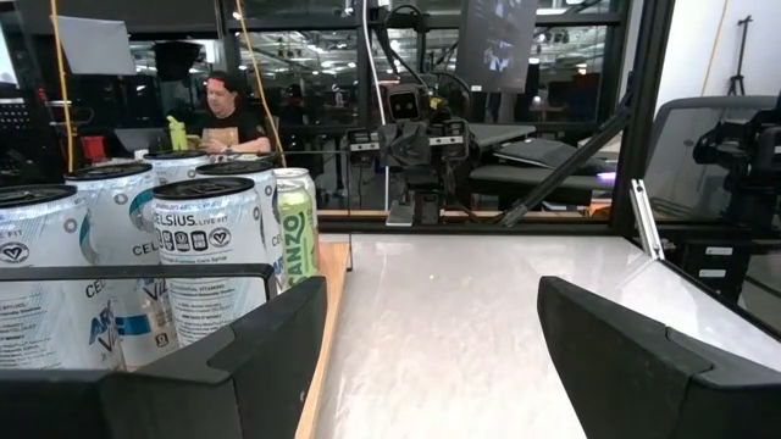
Sideways adjustment for the silver can at (115, 187)?
A: left: 8.0 inches
B: right: 8.0 inches
-> A
Does the green can at (299, 233) appear on the right-hand side relative to the gripper?
A: Yes
B: No
-> B
How far to go forward till I'm level with the silver can at (115, 187)?
A: 2.1 inches
B: 1.2 inches
C: 3.7 inches
D: 6.5 inches
-> D
how far is the green can at (299, 233) in front of gripper along the direction its pointing
A: 16.9 inches
B: 10.4 inches
-> B
